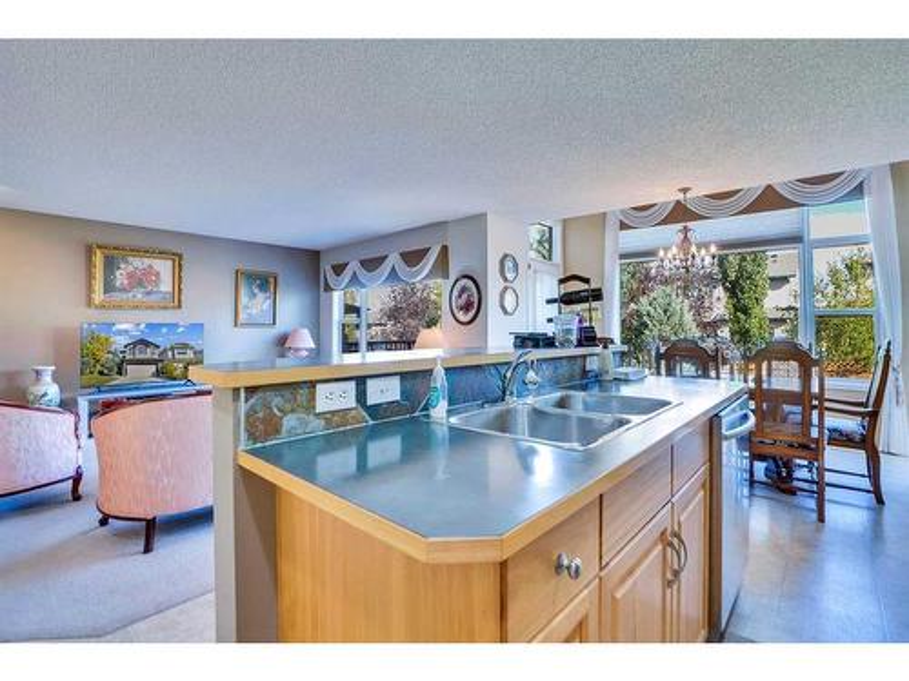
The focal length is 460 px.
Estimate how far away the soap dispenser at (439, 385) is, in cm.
138.9
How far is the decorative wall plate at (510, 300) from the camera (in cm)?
450.8
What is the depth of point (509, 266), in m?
4.52
